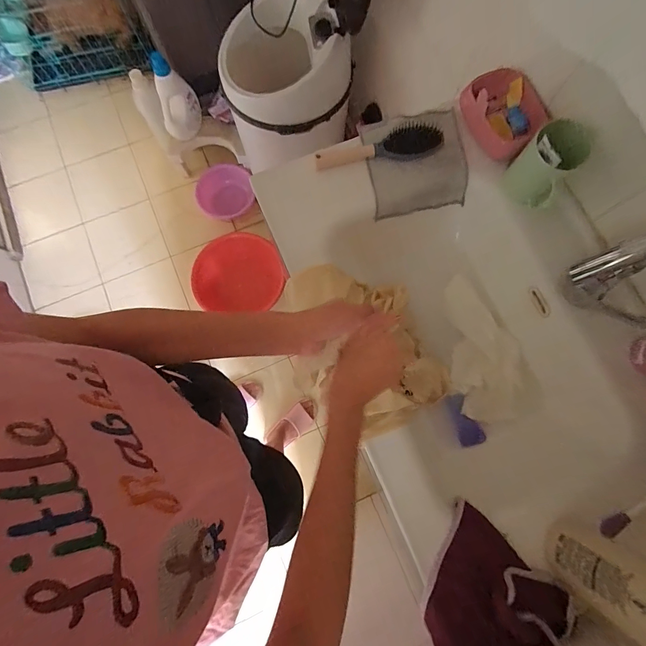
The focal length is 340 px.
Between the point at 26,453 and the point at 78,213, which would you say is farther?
the point at 78,213

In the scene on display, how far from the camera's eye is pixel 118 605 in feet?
0.584

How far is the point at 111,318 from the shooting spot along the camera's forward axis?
1.158 feet

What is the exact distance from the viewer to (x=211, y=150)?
140.3 cm

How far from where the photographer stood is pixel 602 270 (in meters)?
0.348

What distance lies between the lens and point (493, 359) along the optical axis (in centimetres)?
62.1

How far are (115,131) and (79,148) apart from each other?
0.573ft

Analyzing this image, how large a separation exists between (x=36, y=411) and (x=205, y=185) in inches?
56.90

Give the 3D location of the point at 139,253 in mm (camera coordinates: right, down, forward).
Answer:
(-789, -297, 1442)

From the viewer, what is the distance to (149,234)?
146.3 cm

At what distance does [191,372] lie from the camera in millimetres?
639

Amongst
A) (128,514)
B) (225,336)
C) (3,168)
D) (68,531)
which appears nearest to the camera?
(68,531)

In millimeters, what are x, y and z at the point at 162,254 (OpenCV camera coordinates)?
(-698, -296, 1454)

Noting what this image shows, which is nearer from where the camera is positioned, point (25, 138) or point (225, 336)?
point (225, 336)

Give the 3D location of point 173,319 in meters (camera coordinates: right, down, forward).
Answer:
(-0.163, -0.004, 0.364)

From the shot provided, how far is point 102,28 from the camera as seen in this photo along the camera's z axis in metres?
1.449

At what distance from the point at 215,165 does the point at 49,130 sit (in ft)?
2.563

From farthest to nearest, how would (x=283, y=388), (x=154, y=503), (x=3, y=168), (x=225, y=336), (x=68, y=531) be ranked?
(x=3, y=168) > (x=283, y=388) > (x=225, y=336) > (x=154, y=503) > (x=68, y=531)

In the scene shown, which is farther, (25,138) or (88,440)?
(25,138)

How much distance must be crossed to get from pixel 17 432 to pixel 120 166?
169.3cm

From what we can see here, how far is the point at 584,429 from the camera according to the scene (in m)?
0.555

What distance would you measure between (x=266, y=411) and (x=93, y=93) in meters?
1.624

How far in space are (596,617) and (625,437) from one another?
249 mm
